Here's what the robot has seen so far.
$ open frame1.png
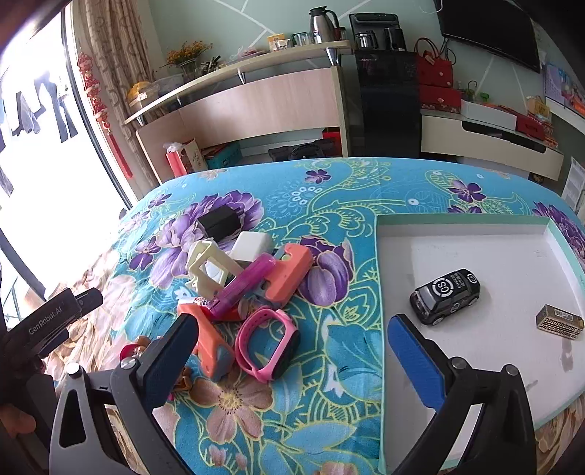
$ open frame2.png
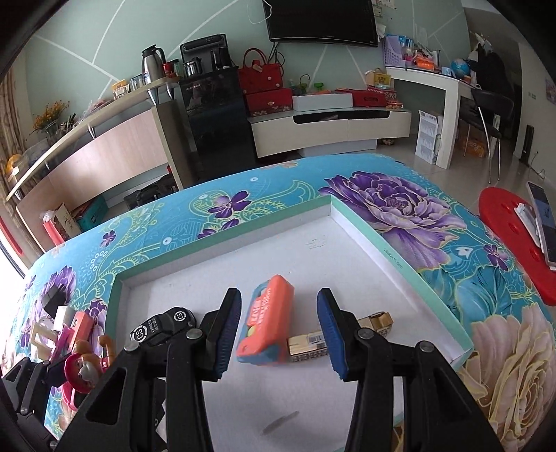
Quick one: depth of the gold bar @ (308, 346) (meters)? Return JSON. {"answer_m": 0.134}
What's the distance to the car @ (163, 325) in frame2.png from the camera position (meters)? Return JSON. {"answer_m": 0.154}
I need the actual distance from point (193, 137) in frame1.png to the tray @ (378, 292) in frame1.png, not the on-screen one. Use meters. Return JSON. {"answer_m": 1.786}
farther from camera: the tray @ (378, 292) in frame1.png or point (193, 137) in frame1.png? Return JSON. {"answer": "point (193, 137) in frame1.png"}
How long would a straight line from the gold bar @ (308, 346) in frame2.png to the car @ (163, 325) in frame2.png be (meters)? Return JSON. {"answer_m": 0.121}
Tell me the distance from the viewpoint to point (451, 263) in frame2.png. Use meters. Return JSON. {"answer_m": 0.174}
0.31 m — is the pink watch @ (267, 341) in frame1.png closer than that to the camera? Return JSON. {"answer": true}
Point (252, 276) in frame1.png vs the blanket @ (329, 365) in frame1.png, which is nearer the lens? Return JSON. {"answer": "blanket @ (329, 365) in frame1.png"}
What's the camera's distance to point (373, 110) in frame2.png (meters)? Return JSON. {"answer_m": 1.204}
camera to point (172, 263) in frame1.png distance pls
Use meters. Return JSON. {"answer_m": 0.277}
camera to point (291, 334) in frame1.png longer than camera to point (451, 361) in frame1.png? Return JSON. {"answer": true}
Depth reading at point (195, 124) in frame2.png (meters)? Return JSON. {"answer_m": 0.980}
